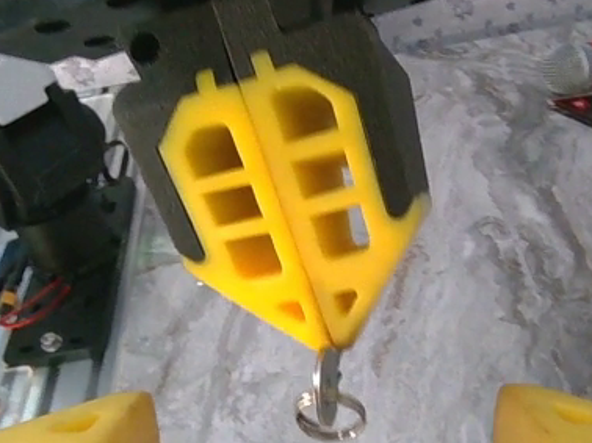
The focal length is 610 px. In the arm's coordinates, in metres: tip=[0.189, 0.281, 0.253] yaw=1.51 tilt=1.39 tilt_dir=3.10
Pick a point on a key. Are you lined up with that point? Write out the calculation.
Key: pixel (324, 371)
Where the gripper would land, going straight down: below the image
Error right in the image: about -0.001 m
Error up in the image: about 0.023 m
Image right, in the arm's axes = (cos(yaw), sin(yaw)) = (cos(1.51), sin(1.51)) = (0.061, 0.998)
Image up, in the arm's axes = (-sin(yaw), cos(yaw)) = (-0.998, 0.061)
Move = error right * image right + error up * image up = -0.001 * (0.061, 0.998) + 0.023 * (-0.998, 0.061) = (-0.023, 0.000) m
New position = tip + move = (0.189, 0.281) + (-0.023, 0.000) = (0.166, 0.281) m
Distance to move = sqrt((-0.023)^2 + 0.000^2) = 0.023 m
Lined up (within 0.02 m)? 0.023 >= 0.02, so no
